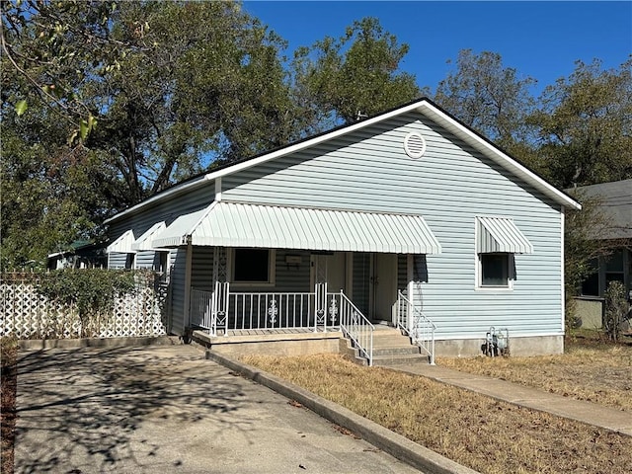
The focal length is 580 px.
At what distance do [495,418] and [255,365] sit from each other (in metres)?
4.64

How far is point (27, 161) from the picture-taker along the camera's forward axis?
21.0 metres

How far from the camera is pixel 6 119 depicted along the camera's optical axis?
22.0m

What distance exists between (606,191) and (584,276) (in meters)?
4.55

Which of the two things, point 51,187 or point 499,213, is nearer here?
point 499,213

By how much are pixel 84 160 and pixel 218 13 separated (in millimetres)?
9893

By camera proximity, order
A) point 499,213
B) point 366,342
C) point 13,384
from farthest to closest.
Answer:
point 499,213
point 366,342
point 13,384

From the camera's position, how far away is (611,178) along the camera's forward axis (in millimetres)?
31062

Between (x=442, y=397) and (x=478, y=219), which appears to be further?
(x=478, y=219)

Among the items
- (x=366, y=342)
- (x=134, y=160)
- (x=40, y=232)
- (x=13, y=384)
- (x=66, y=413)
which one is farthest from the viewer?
(x=134, y=160)

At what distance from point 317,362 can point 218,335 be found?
2.10m

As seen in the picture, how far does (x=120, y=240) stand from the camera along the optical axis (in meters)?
17.8

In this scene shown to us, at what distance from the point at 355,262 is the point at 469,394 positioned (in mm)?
6317

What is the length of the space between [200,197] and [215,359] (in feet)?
12.2

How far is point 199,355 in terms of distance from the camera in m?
11.7

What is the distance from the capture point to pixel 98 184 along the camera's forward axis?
2448 cm

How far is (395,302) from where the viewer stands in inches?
547

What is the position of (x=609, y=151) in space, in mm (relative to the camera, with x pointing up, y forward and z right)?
(4327, 29172, 14880)

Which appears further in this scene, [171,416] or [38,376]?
[38,376]

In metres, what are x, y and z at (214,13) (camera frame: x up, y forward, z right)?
(10.16, 26.16, -4.60)

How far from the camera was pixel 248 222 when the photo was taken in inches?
458

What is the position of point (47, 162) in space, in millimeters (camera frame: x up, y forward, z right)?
(2801, 21641, -10074)

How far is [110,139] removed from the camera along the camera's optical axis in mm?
25109
